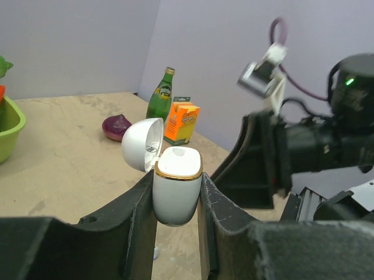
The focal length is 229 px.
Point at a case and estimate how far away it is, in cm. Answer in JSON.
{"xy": [177, 195], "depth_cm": 10.8}
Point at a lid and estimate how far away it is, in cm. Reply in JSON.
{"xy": [142, 143], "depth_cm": 12.1}
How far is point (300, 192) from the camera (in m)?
0.711
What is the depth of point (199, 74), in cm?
80.2
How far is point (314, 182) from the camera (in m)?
0.688
